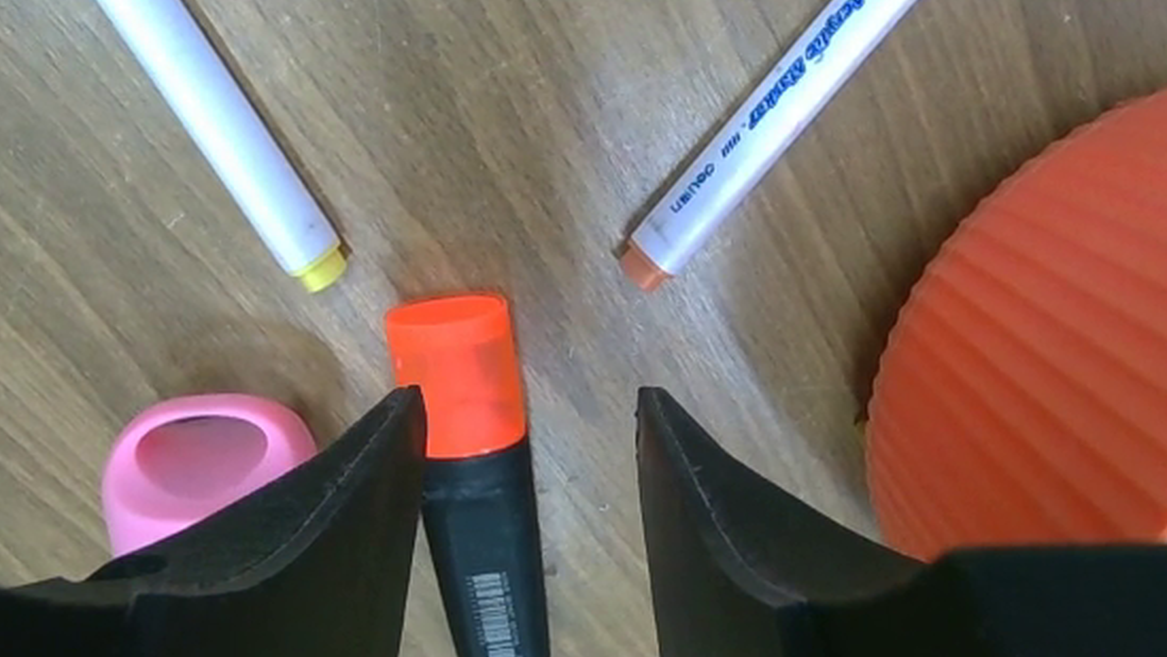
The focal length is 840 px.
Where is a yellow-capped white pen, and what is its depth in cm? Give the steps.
Pixel: (156, 18)
Opposite edges: (126, 41), (184, 1)
Span in the image = sqrt((184 - 126)**2 + (41 - 1)**2) = 70 px
Actual span ~ 1.3 cm
Distance from the camera = focal length * actual span / span in the image = 840 * 1.3 / 70 = 15.6 cm
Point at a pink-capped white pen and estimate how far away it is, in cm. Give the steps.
Pixel: (844, 24)
Opposite edges: (830, 1), (878, 42)
Span in the image = sqrt((878 - 830)**2 + (42 - 1)**2) = 63 px
Actual span ~ 1.2 cm
Distance from the camera = focal length * actual span / span in the image = 840 * 1.2 / 63 = 16.0 cm
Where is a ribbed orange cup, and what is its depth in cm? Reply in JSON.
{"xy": [1068, 334], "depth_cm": 13.0}
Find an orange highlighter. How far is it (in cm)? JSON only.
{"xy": [475, 494], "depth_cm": 18.6}
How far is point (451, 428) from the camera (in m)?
0.179
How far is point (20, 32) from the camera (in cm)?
15.7
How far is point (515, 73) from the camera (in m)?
0.167
